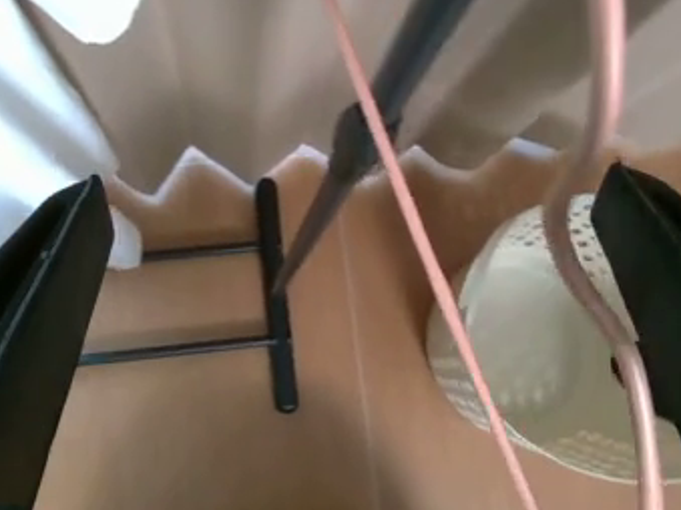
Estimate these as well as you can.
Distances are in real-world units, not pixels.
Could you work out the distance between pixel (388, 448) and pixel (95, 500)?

I get 47.8 centimeters.

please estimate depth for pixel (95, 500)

It's 102.9 centimeters away.

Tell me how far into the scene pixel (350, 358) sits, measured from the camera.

113.9 centimeters or so.

